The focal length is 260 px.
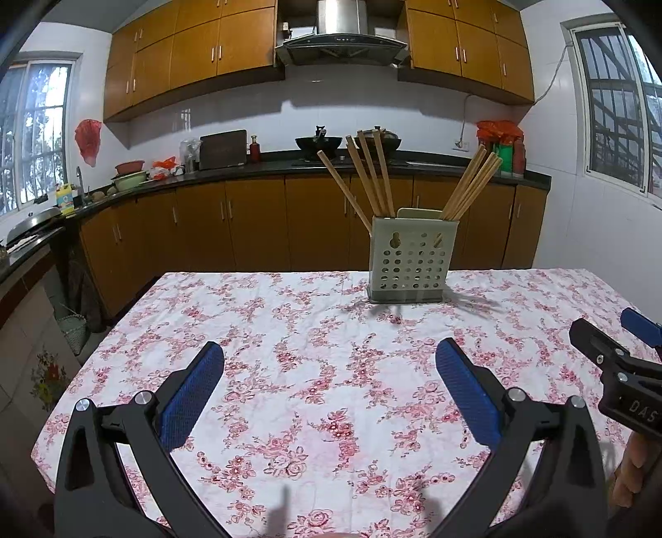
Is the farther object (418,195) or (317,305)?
(418,195)

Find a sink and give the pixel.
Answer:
(79, 199)

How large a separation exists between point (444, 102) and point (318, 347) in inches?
86.59

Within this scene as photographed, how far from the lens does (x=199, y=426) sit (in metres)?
0.204

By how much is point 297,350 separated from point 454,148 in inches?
85.03

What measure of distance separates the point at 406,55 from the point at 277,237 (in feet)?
5.200

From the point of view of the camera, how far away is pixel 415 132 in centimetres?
176.4

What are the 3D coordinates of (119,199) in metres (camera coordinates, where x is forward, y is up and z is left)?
(1.246, 0.472, 1.430)

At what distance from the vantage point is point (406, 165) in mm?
1468

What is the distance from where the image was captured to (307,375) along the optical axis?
0.281 metres

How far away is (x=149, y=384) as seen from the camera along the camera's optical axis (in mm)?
240

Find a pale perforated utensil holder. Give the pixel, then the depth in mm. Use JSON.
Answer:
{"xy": [410, 261], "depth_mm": 383}

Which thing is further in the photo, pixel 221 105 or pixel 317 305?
pixel 221 105

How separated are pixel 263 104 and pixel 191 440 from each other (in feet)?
6.990

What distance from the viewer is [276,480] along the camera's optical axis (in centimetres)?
16.3

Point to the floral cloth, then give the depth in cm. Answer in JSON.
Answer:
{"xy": [315, 373], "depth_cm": 28.6}

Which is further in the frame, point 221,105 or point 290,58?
point 221,105

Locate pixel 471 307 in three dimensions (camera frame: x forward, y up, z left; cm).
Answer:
(39.3, -6.8, -24.5)

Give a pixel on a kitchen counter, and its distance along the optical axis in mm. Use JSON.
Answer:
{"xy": [290, 166], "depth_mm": 1487}

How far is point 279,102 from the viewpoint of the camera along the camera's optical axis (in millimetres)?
1671

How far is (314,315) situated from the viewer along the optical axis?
0.389 m
